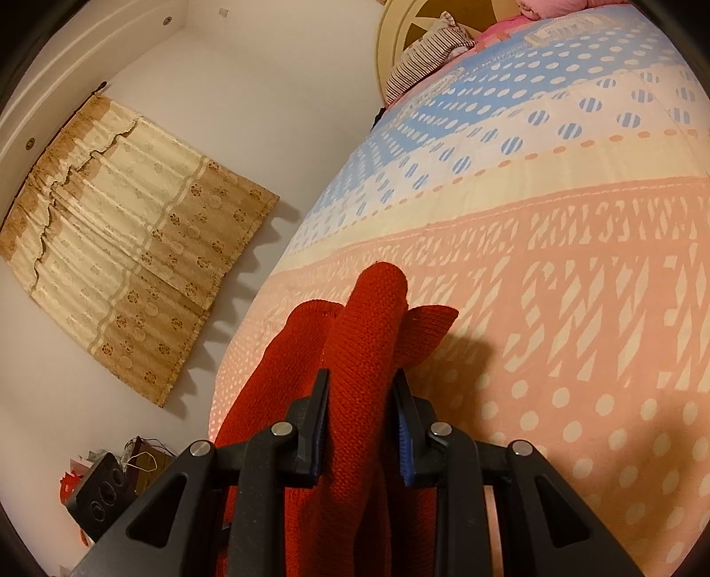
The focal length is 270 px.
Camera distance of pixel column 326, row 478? ~7 centimetres.
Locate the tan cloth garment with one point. Not found.
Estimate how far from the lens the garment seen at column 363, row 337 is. ~10 centimetres.
